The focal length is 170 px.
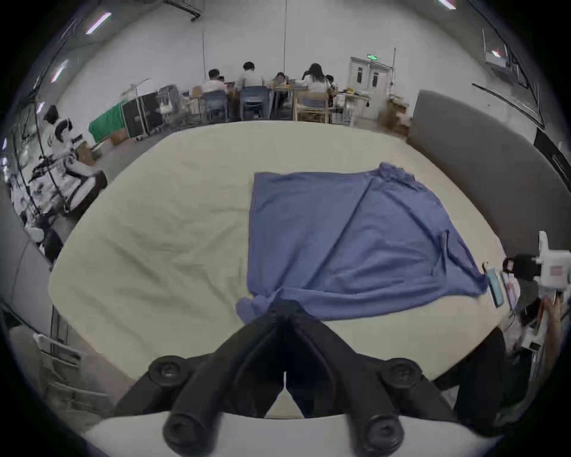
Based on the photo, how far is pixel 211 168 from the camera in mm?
618

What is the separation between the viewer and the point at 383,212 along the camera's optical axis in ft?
1.386

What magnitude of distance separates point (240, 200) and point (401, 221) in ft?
1.495

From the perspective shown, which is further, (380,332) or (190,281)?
(190,281)

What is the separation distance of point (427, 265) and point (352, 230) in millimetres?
210

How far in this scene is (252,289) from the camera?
0.286m

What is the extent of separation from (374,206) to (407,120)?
5.680 metres

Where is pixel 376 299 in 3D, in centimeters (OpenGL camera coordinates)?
(16.6, -12.8, -26.5)

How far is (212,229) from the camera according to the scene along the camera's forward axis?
38.3 cm

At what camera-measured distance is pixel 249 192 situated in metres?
0.487

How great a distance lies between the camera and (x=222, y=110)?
103.62 inches

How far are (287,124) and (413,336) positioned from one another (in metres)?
1.417

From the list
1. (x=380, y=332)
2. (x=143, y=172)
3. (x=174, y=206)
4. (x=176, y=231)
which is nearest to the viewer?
(x=380, y=332)

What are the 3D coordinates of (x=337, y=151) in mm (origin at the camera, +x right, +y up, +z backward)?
(255, 380, -746)

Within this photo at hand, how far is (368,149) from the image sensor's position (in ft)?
2.650

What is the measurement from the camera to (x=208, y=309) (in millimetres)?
257

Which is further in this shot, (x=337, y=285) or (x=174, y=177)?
(x=174, y=177)

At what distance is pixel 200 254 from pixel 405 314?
42.9 centimetres

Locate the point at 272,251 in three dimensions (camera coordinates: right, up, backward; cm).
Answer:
(-2.7, -4.5, -33.8)

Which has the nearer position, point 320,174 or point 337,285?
point 337,285

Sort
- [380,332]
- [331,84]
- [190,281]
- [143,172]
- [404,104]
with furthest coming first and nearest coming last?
[404,104], [331,84], [143,172], [190,281], [380,332]

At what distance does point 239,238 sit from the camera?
367 millimetres

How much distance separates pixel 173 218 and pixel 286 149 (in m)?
0.578
